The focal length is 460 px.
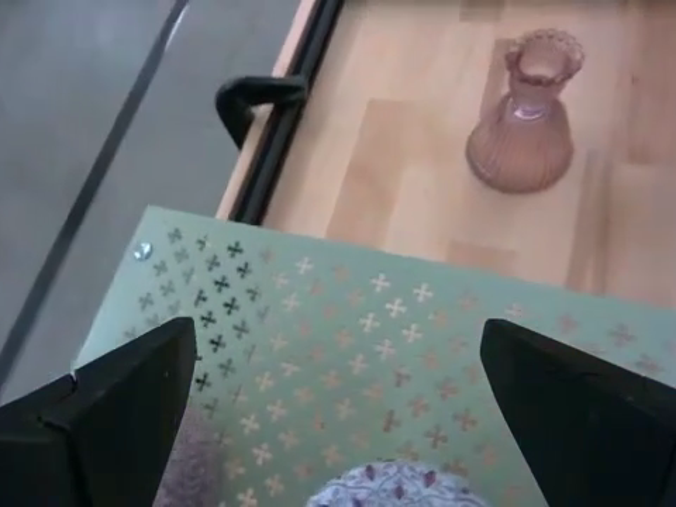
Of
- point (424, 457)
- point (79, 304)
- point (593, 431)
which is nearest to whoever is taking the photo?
point (593, 431)

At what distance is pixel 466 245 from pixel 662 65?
0.611 feet

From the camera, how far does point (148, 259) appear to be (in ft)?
0.611

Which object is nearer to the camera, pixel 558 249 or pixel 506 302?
pixel 506 302

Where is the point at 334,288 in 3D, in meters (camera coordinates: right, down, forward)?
(-0.002, 0.013, 0.166)

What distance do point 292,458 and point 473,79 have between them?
0.307m

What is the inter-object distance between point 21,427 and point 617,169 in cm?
34.4

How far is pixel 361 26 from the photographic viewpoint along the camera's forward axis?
15.48 inches

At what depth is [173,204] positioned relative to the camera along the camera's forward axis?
1435 mm

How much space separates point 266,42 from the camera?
5.335 ft

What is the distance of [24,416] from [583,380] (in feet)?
0.278

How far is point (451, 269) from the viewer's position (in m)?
0.160

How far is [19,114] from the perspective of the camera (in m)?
1.770

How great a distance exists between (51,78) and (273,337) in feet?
7.101

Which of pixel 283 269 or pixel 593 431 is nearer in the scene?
pixel 593 431

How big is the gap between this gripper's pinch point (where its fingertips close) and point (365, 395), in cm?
4.9

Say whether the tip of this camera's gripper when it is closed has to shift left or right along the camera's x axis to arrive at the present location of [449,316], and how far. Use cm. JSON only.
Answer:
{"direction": "right", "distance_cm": 3.6}

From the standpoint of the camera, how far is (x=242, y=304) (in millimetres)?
171

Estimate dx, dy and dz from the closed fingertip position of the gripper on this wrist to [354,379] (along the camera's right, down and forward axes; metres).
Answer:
(0.004, 0.022, 0.042)

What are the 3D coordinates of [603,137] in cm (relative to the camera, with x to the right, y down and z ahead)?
(17.6, -7.7, 31.8)

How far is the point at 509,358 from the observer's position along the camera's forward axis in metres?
0.099

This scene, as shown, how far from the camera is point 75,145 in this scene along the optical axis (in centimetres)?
163.1

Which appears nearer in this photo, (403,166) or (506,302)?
(506,302)

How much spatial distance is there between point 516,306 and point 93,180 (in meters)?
1.699

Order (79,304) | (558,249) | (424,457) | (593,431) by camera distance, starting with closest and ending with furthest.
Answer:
(593,431)
(424,457)
(558,249)
(79,304)

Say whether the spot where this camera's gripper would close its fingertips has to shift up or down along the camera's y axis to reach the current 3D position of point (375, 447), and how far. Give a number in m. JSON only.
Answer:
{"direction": "down", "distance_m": 0.041}

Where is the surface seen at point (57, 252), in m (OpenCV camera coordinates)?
(-0.952, -0.002, 1.464)
